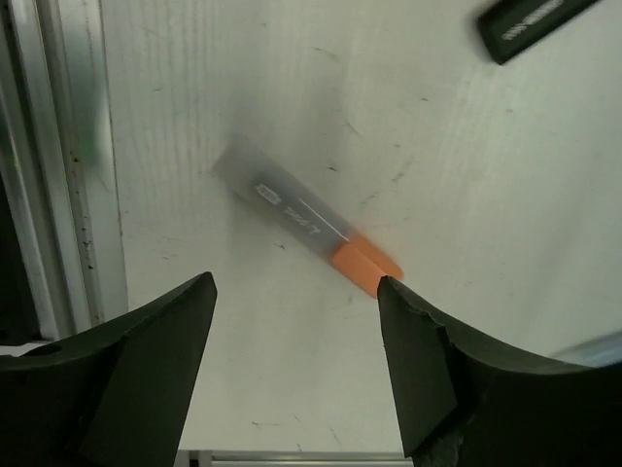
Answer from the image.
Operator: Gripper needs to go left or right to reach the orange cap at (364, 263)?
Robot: Right.
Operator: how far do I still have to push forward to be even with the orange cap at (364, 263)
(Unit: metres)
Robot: 0.033m.
